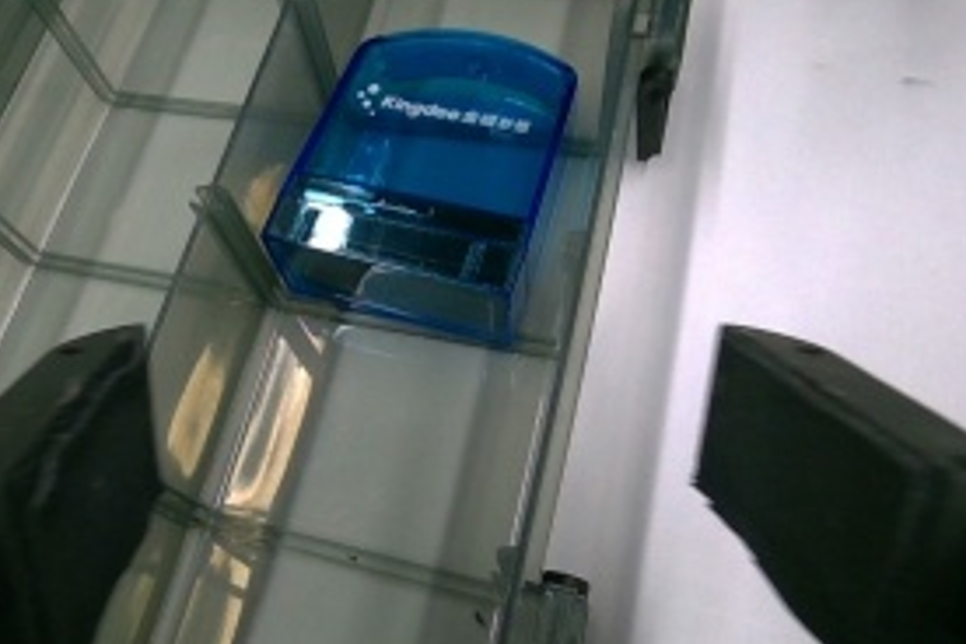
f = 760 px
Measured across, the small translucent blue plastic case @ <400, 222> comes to 4.8 centimetres.
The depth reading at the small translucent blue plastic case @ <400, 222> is 14.2 centimetres.
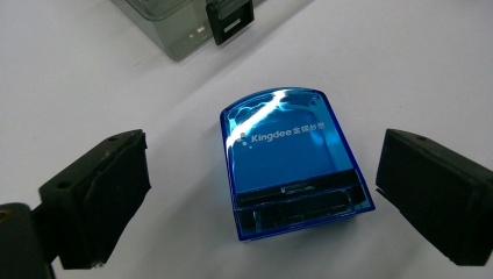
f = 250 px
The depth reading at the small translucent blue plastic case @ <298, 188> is 9.3 centimetres.
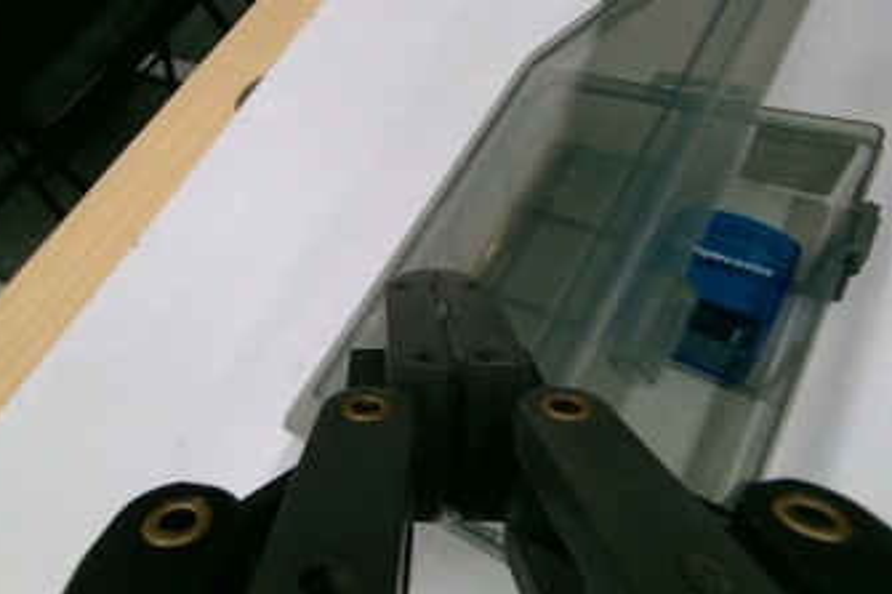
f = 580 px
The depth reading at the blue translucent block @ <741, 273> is 21.1 centimetres.
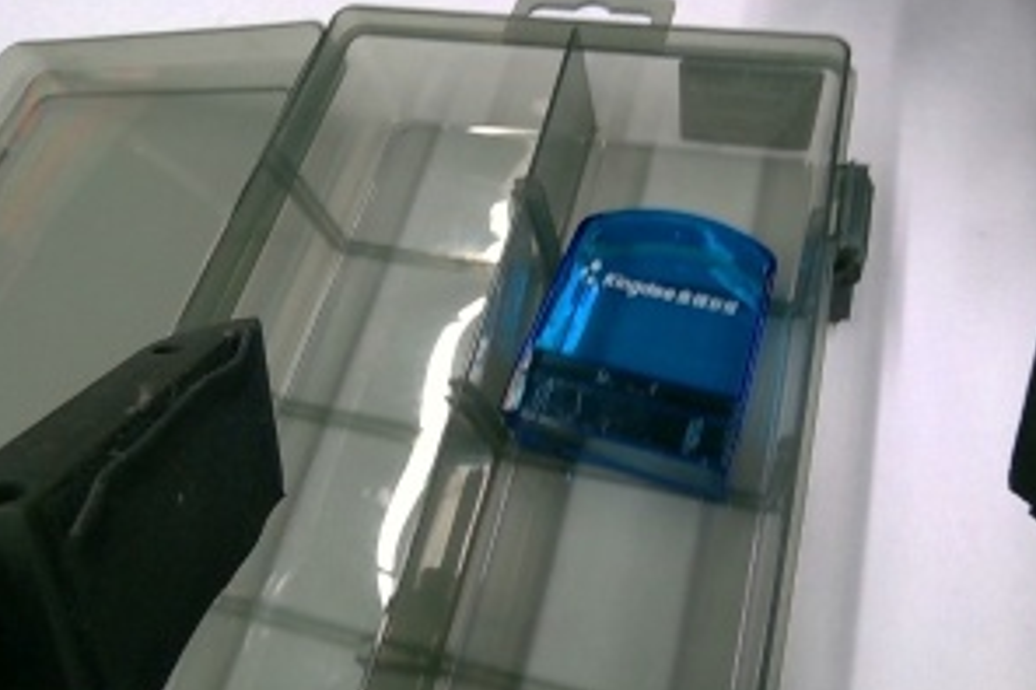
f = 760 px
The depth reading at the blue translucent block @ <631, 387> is 16.0 centimetres.
